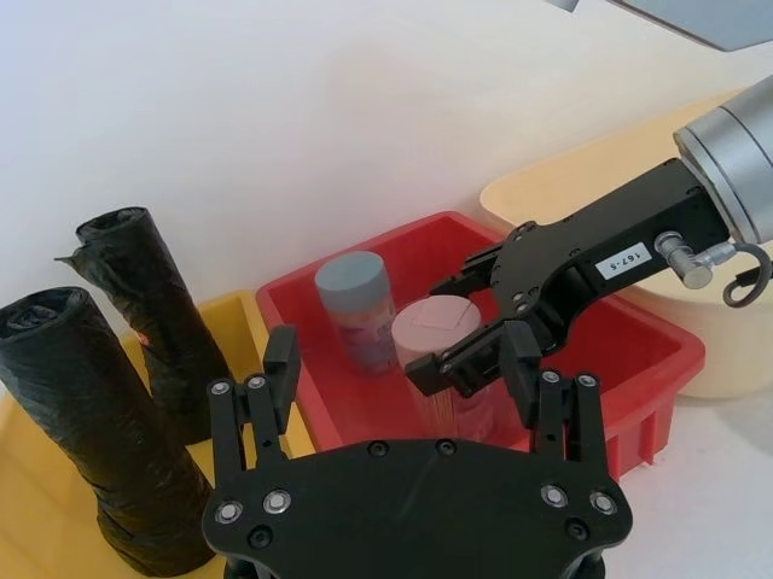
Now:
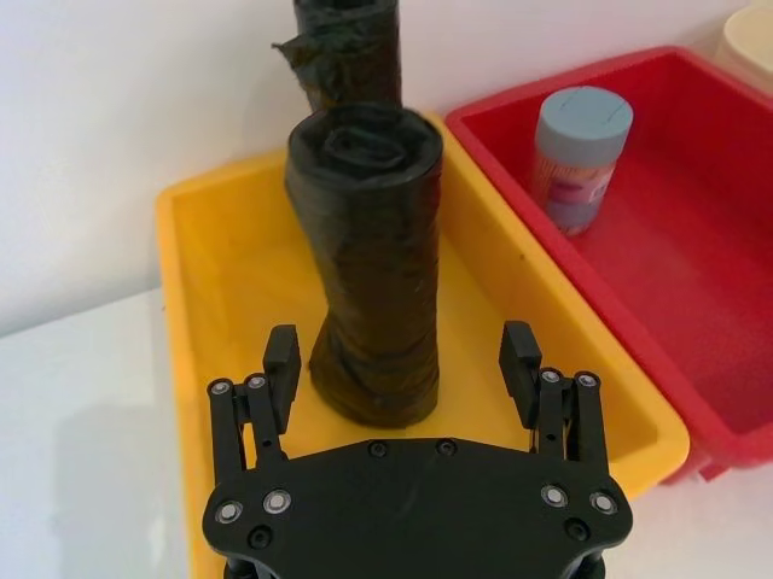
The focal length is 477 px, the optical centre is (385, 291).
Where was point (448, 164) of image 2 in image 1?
[249, 327]
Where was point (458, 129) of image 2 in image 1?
[262, 299]
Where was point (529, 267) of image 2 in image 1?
hidden
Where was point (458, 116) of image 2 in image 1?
[265, 290]
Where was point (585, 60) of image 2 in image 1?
[378, 233]
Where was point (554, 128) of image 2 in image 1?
[321, 286]
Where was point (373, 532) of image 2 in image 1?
on the gripper
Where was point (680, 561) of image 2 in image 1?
out of view
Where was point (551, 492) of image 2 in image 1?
on the gripper
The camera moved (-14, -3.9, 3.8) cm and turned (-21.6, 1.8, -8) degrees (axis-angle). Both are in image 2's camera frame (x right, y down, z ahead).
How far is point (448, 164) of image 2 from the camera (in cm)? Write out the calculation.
In image 1: (249, 327)
Lens distortion: small
Without the rotation = (249, 327) rotated by (21.6, -1.8, 8) degrees = (234, 120)
Disparity in x = 234 - 448 = -214 px
Pixels from centre = 234 - 385 = -151 px
Depth = (focal length × move right - pixels from centre × move ahead) / disparity = (477 × (-14) - (-151) × 3.8) / (-214) = (-6678 - (-573.8)) / (-214) = -6104.2 / (-214) = 28.5 cm
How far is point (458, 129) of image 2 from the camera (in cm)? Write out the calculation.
In image 1: (262, 299)
Lens distortion: small
Without the rotation = (262, 299) rotated by (21.6, -1.8, 8) degrees = (249, 90)
Disparity in x = 249 - 458 = -209 px
Pixels from centre = 249 - 385 = -136 px
Depth = (focal length × move right - pixels from centre × move ahead) / disparity = (477 × (-14) - (-136) × 3.8) / (-209) = (-6678 - (-516.8)) / (-209) = -6161.2 / (-209) = 29.5 cm
